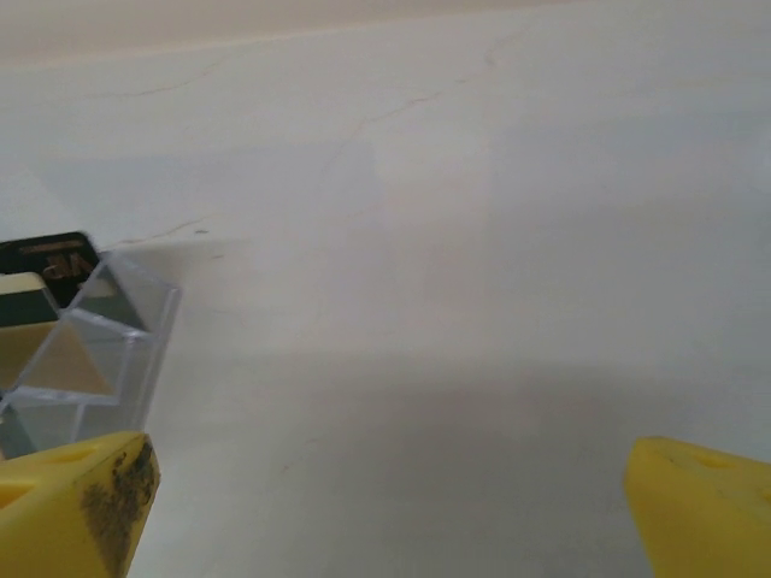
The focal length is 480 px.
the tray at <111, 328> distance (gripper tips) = 14.2 cm
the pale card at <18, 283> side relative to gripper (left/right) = left
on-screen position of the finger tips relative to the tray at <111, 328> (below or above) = below
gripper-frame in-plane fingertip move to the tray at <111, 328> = left 10.9 cm / down 2.4 cm
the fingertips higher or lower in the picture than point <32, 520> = higher
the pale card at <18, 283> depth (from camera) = 15.6 cm
